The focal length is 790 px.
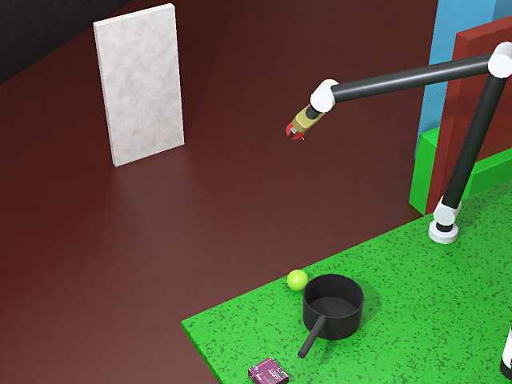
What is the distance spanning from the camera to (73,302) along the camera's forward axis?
11.178 ft

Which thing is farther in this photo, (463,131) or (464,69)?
(463,131)

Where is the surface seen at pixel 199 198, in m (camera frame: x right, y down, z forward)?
(-0.281, 0.030, 3.955)

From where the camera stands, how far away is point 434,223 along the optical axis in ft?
8.36

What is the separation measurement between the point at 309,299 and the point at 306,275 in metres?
0.08

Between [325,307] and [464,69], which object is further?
[325,307]

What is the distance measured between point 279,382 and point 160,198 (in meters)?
2.01

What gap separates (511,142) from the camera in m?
3.55

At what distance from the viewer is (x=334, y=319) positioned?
2.16 meters

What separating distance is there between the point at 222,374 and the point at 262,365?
109 millimetres

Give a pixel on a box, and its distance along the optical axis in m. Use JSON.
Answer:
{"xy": [268, 373], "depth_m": 2.096}

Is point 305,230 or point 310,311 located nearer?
point 310,311

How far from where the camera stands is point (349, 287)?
2292 millimetres

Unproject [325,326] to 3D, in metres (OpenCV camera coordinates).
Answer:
(0.190, 0.369, 2.186)

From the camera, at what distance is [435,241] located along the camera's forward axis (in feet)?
8.29

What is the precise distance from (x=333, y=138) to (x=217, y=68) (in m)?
1.01

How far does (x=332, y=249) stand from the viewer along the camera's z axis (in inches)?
144.32

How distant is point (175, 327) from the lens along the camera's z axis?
3.30 metres
